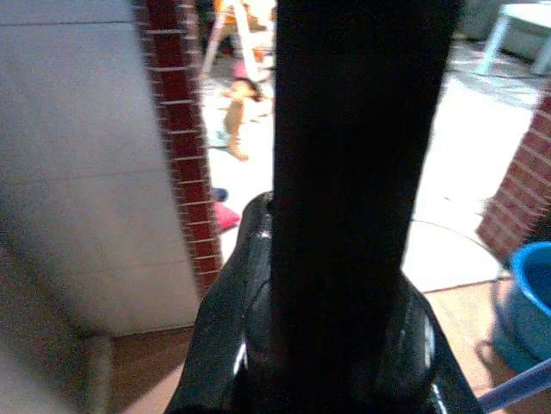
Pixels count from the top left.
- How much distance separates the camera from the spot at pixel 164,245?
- 0.734 m
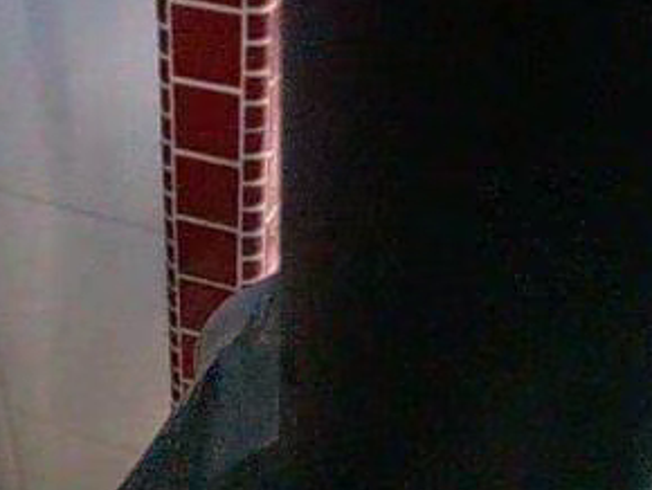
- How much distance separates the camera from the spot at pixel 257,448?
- 0.065 m
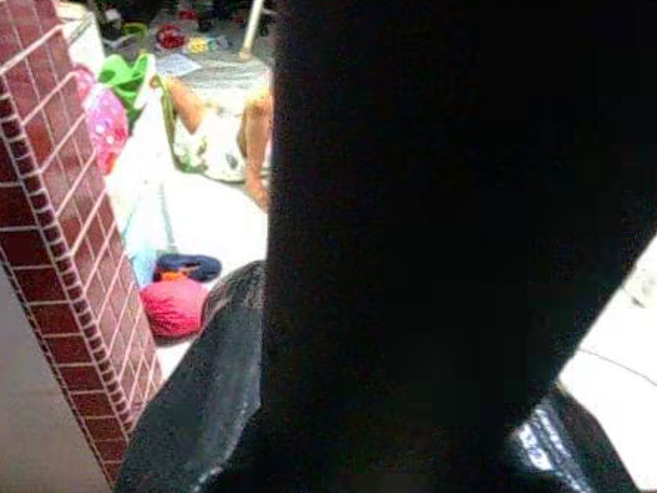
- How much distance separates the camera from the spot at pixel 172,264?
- 1.248 m
